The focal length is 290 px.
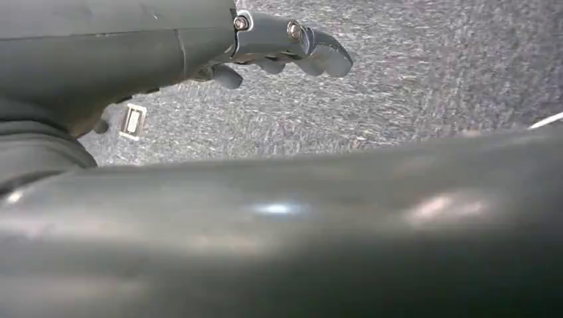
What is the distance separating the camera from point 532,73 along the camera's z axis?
336 mm

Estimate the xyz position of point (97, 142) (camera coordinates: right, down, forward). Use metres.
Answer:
(-0.467, -0.047, 0.730)

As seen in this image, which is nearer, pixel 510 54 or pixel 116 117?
pixel 510 54

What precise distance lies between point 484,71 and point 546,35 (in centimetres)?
6.9

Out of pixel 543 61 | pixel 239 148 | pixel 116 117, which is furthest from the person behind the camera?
pixel 116 117

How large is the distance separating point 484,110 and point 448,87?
52 millimetres

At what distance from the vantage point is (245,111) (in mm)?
515

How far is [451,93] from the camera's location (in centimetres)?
37.0

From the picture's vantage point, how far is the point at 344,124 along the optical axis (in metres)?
0.43

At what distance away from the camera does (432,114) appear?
376 mm

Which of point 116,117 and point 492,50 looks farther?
point 116,117

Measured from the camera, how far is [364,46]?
1.402ft

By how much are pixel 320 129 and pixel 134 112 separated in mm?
469

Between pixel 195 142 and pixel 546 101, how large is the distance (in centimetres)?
53.1

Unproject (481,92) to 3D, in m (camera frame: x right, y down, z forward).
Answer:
(0.250, -0.086, 0.356)

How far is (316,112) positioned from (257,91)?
0.400 ft

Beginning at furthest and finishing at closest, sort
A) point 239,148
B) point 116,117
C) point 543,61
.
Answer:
1. point 116,117
2. point 239,148
3. point 543,61

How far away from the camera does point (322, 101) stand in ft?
1.47

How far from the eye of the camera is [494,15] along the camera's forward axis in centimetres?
36.5

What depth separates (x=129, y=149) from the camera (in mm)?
667

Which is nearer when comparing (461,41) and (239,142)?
(461,41)

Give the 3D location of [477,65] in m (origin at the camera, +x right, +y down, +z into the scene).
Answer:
(0.249, -0.121, 0.363)

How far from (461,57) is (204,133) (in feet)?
1.42
